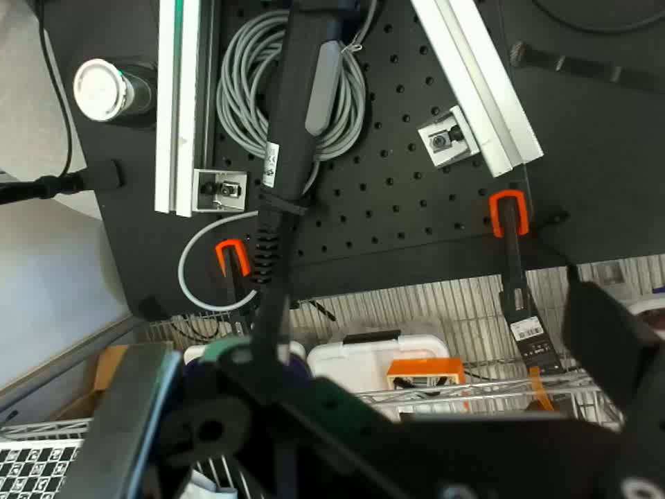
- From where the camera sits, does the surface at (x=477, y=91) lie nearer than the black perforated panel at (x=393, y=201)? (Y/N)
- Y
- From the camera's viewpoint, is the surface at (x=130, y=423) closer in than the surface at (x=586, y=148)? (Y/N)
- Y
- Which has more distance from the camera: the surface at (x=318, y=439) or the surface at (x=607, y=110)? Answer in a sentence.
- That's the surface at (x=607, y=110).
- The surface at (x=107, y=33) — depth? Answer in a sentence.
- It's roughly 522 millimetres from the lens.
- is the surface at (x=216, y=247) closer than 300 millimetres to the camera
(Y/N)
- N
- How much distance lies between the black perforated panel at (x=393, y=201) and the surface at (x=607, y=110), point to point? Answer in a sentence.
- I get 189 millimetres.
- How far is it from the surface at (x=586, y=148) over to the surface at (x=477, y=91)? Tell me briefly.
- Just about 109 millimetres.
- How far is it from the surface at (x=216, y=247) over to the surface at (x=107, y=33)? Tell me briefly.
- About 243 millimetres, straight-line.
